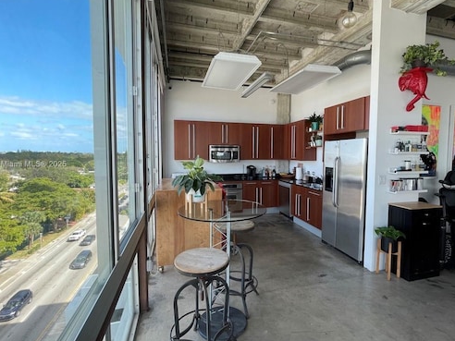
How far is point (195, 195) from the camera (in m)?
2.704
